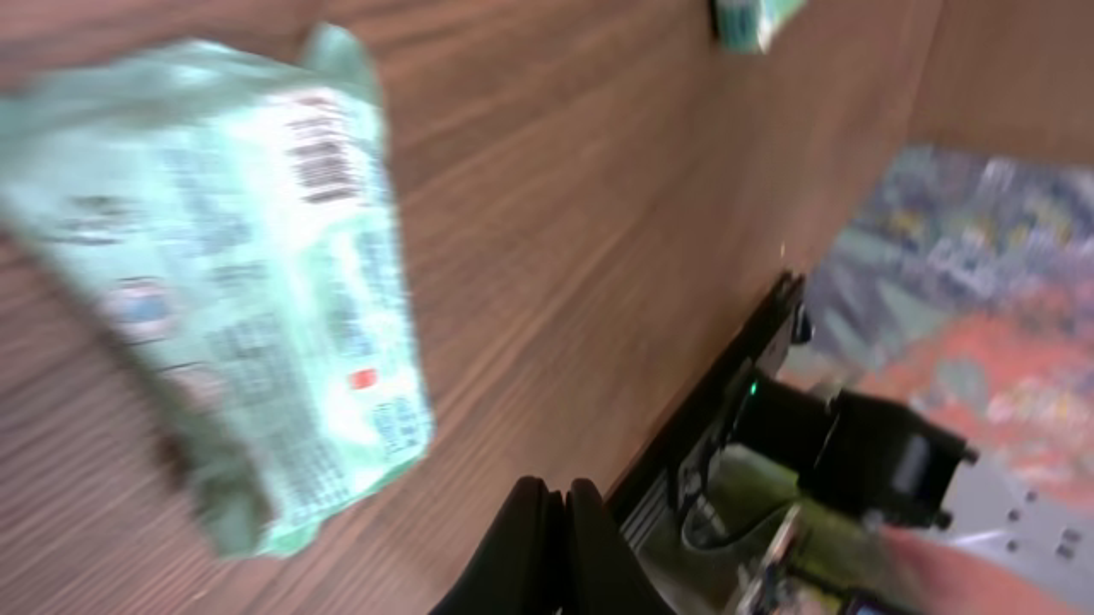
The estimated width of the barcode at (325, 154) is 16 mm.
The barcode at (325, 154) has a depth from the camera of 129 mm.
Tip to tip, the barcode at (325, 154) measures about 25 mm.
